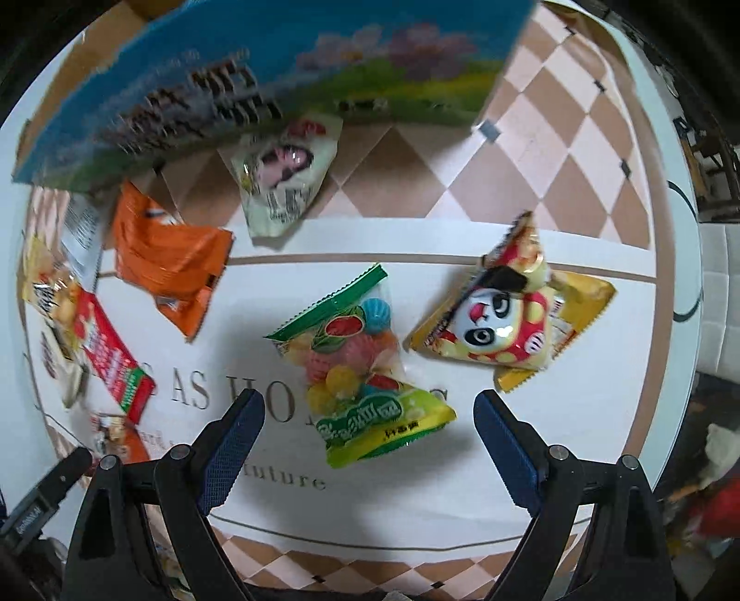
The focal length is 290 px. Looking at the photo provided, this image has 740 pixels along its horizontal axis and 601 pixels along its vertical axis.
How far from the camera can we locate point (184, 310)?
0.525 feet

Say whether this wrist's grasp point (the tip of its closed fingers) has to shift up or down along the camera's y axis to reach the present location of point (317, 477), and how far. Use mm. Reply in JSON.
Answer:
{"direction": "down", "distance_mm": 80}

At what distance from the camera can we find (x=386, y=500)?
0.570 ft

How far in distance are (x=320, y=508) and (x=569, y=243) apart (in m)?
0.258

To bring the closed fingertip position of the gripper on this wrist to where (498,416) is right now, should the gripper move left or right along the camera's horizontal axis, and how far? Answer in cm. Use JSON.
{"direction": "right", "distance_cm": 4.3}

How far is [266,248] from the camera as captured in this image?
158mm

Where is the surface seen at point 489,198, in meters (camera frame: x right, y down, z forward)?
(0.070, -0.067, 0.148)

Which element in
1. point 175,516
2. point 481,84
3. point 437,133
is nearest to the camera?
point 175,516

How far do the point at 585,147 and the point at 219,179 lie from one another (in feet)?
0.838

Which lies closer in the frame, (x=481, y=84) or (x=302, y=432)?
(x=481, y=84)

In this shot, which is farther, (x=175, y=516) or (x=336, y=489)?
(x=336, y=489)

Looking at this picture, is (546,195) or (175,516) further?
(546,195)

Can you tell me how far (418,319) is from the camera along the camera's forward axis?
154 mm

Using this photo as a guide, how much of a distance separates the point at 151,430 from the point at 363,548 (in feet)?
0.713

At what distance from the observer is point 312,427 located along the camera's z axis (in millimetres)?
164

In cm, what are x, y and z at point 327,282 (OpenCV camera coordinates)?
(-2.3, -1.6, 15.7)

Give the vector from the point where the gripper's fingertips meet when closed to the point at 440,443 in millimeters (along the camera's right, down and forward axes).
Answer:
(44, 47, 34)

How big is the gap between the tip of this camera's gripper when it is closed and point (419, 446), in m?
0.067

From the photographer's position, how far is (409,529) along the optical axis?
0.179 metres

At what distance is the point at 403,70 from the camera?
0.082 metres

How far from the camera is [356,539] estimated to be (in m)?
0.184

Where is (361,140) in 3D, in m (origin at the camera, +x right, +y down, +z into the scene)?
(-0.005, -0.102, 0.147)

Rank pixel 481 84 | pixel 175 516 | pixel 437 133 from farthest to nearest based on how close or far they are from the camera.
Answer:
pixel 437 133, pixel 481 84, pixel 175 516

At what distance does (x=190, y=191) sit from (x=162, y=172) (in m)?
0.041

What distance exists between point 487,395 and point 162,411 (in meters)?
0.233

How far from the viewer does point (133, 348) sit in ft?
0.574

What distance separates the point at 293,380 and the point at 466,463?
0.416 ft
